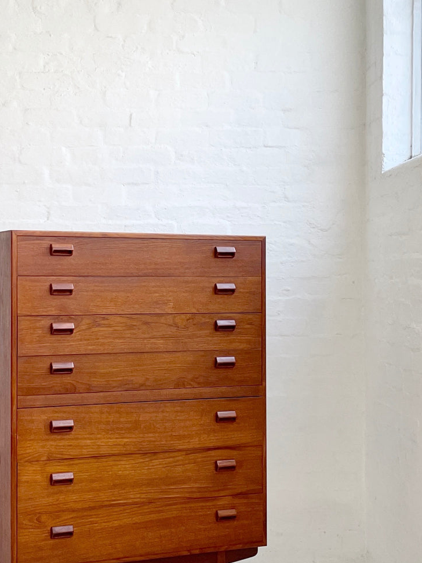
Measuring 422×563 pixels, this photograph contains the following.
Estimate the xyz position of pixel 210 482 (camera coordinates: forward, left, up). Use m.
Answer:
(2.70, 0.00, -0.66)

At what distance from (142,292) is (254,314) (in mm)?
404

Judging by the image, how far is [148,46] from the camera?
11.1 ft

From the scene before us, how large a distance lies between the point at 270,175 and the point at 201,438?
49.5 inches

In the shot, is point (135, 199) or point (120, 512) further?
point (135, 199)

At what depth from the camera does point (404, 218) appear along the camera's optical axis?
3.03 metres

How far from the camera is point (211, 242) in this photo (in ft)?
8.92

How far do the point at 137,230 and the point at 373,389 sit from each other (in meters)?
1.16

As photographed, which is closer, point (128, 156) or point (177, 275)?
point (177, 275)

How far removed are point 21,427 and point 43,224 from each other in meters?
1.08

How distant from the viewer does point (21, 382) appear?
96.8 inches

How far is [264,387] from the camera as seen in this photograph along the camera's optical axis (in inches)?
110

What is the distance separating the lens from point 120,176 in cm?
336

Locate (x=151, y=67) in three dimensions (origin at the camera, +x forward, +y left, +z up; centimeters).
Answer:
(338, 24, 87)

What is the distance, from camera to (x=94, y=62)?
3.34m

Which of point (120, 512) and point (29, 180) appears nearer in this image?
point (120, 512)

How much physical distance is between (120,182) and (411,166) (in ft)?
3.76

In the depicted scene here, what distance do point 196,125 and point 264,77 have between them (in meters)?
0.35

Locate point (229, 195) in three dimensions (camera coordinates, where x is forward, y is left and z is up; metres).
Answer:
(3.44, -0.07, 0.35)

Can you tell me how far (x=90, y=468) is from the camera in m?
2.54

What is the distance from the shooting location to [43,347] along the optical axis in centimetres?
249
